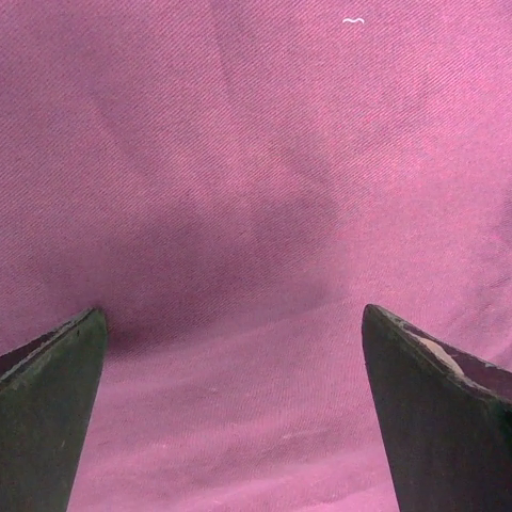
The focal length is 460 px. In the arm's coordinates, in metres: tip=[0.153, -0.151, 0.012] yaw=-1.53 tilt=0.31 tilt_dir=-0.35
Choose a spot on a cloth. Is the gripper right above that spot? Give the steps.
Cloth: at (225, 170)
Spot straight below the gripper: (229, 304)
Error right in the picture ≈ -0.001 m
Error up in the picture ≈ 0.048 m
Picture right, in the arm's axes = (cos(yaw), sin(yaw)) = (cos(-1.53), sin(-1.53)) = (0.041, -0.999)
Picture up, in the arm's axes = (-sin(yaw), cos(yaw)) = (0.999, 0.041)
Move = error right × picture right + error up × picture up = -0.001 × (0.041, -0.999) + 0.048 × (0.999, 0.041) = (0.048, 0.003) m
Goal = tip + move = (0.153, -0.151) + (0.048, 0.003) = (0.201, -0.148) m
Distance to move = √(0.048² + 0.003²) = 0.048 m
Lined up (within 0.02 m)? 0.048 ≥ 0.02, so no
